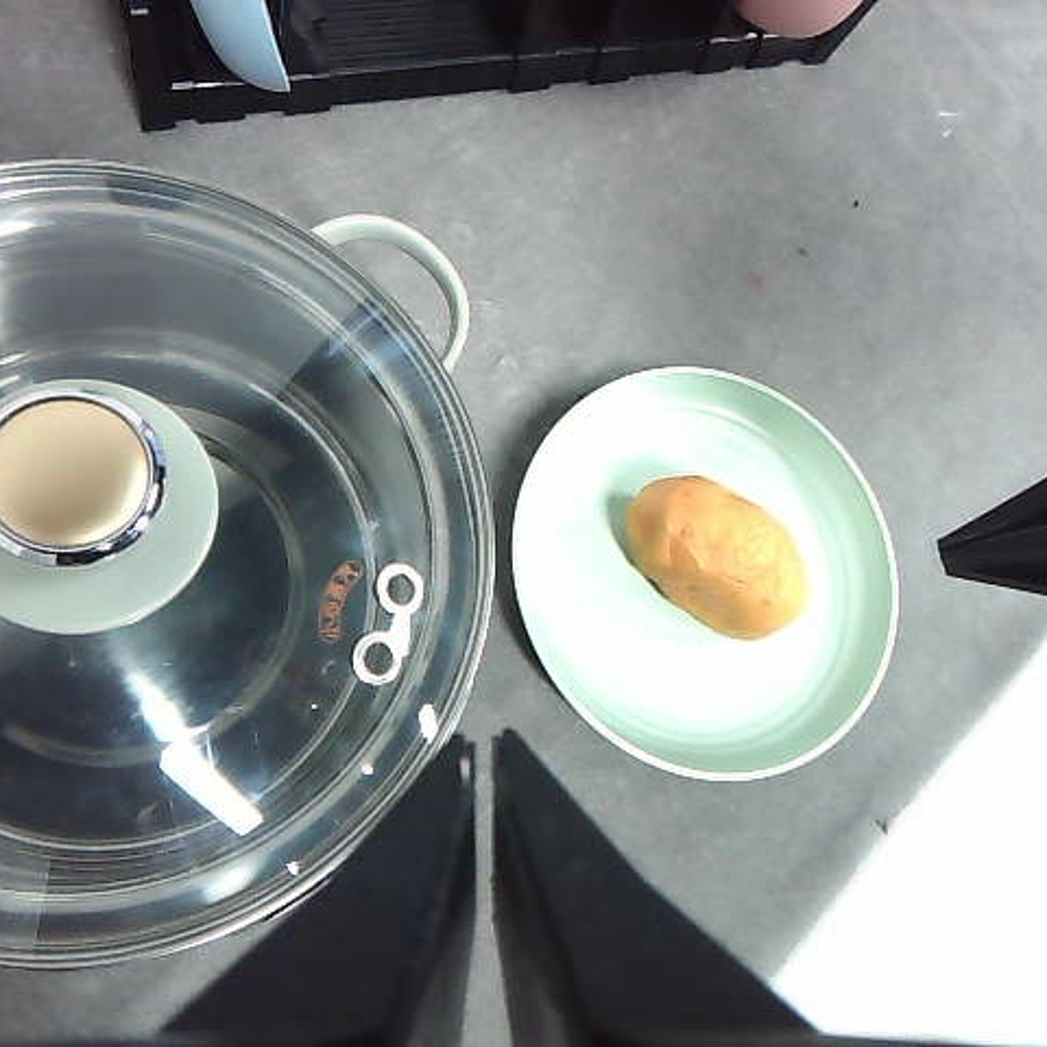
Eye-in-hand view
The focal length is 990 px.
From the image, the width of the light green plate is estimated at 8.0 in.
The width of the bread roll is 2.4 in.
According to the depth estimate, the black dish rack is 19.9 in from the camera.
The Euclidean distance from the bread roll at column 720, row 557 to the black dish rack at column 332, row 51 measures 12.6 in.
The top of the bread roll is 2.3 in above the tabletop.
